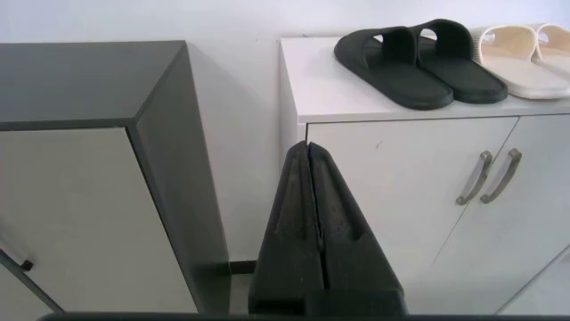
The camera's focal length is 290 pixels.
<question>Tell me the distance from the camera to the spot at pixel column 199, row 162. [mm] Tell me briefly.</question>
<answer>It's roughly 541 millimeters from the lens.</answer>
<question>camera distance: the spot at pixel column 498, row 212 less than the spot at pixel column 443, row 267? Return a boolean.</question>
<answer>true</answer>
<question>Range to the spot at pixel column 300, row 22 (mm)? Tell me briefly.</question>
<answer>Close to 472 millimeters.</answer>
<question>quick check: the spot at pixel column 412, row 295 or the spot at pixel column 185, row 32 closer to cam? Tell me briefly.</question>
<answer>The spot at pixel column 185, row 32 is in front.</answer>
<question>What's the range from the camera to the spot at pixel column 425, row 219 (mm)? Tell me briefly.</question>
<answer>Somewhere near 404 millimeters.</answer>
